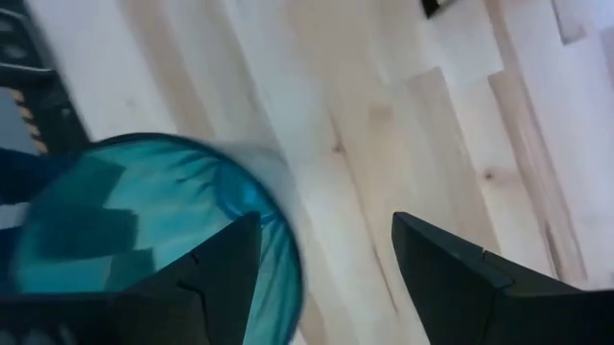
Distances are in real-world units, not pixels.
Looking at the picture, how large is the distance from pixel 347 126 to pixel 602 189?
0.669 feet

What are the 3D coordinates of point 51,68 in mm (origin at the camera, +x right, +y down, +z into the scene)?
(-194, -79, 235)

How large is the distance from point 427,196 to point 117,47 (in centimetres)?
26.7

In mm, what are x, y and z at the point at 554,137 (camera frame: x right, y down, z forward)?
(190, -26, 236)

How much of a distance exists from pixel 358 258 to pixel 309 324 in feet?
0.24

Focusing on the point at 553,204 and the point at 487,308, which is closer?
the point at 487,308

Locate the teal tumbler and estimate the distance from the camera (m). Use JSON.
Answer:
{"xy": [144, 239], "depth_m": 0.254}

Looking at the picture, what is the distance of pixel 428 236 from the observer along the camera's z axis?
0.09 meters

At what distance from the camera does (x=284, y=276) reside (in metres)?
0.26

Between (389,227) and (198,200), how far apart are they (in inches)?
6.14

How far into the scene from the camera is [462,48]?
0.23 m

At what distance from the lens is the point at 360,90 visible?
0.774 ft

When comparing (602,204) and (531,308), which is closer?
(531,308)

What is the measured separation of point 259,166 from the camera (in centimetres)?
24.7

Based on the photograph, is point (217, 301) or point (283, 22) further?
point (283, 22)

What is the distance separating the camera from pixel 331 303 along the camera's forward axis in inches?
10.36

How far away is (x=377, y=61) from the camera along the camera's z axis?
232mm

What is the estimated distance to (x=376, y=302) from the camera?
10.30 inches
